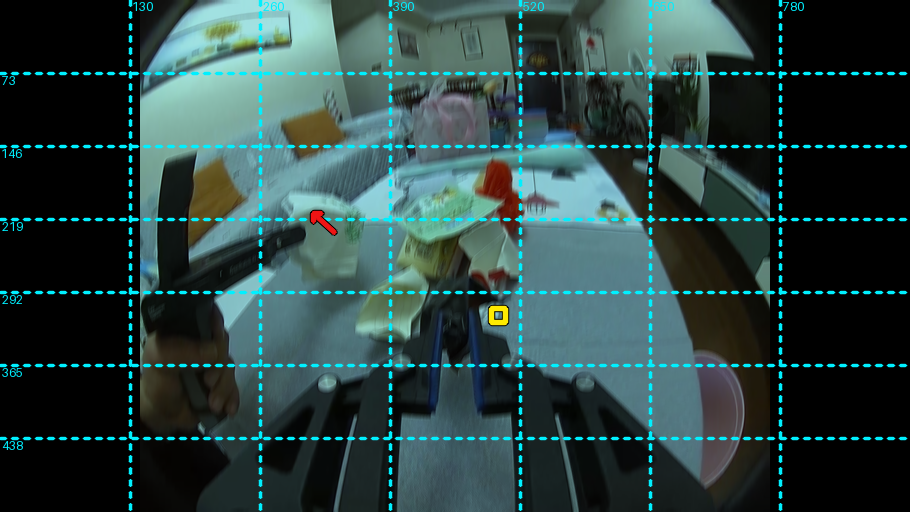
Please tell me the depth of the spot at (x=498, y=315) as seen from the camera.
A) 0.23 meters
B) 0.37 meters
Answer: A
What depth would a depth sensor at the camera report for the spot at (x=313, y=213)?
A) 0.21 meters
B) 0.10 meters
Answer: A
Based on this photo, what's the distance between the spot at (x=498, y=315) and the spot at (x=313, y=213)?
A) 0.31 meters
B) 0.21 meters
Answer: B
